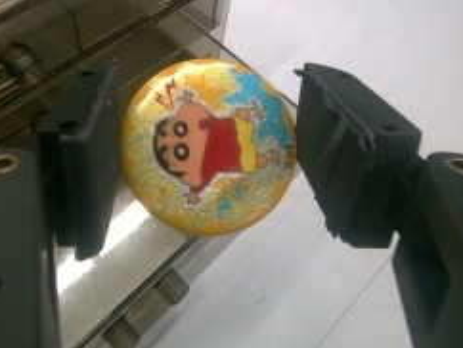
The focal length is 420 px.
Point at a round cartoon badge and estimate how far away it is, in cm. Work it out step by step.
Pixel: (207, 127)
Edge pixels: (209, 60), (209, 234)
Size in pixels = 234 − 60 = 174 px
Actual size ≈ 4.4 cm
Distance from the camera = focal length × actual size ÷ size in pixels = 420 × 4.4 ÷ 174 = 10.6 cm
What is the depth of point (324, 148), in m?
0.098
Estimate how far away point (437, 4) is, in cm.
28.5
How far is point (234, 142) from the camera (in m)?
0.103
